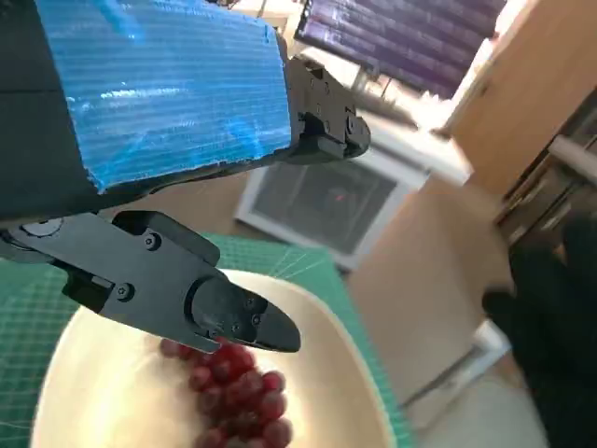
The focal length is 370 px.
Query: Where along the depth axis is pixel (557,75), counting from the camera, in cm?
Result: About 268.4 cm.
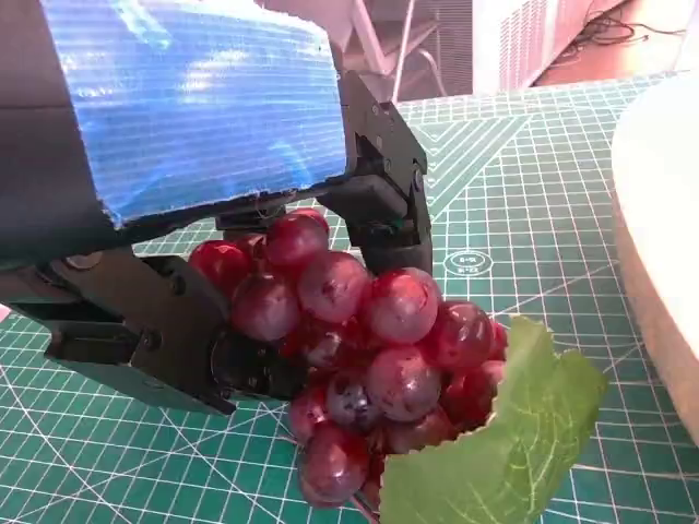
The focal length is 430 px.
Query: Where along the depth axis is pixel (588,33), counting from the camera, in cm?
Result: About 253.9 cm.
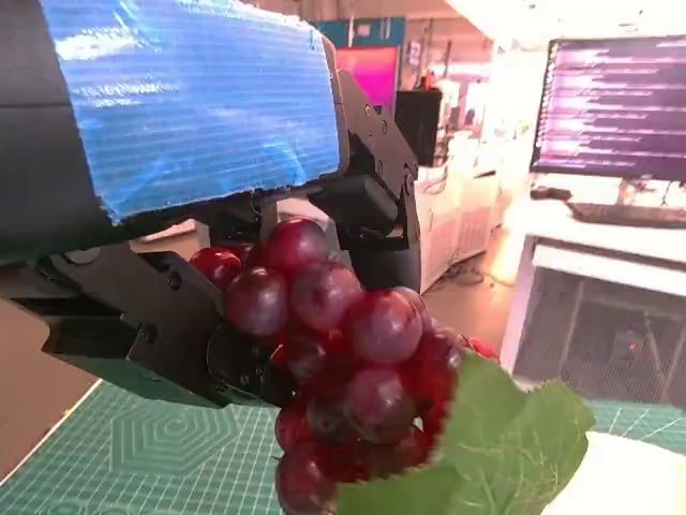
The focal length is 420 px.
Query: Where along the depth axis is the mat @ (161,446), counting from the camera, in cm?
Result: About 34.3 cm.
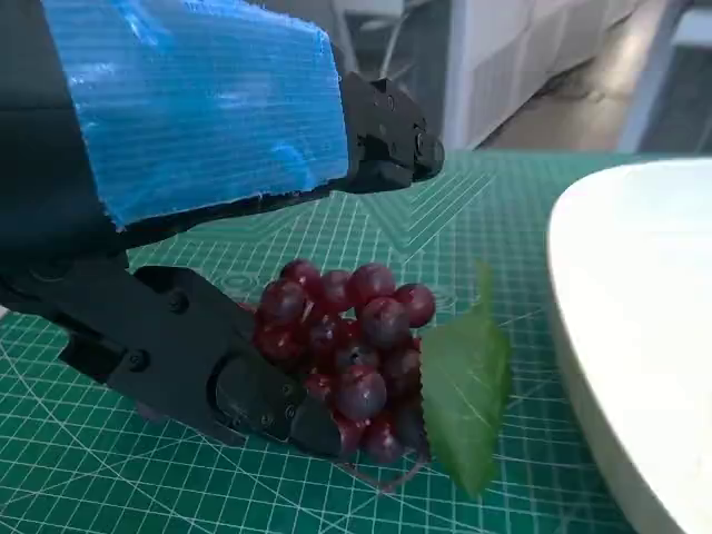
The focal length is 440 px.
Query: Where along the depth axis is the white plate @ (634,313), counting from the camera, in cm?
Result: About 22.0 cm.
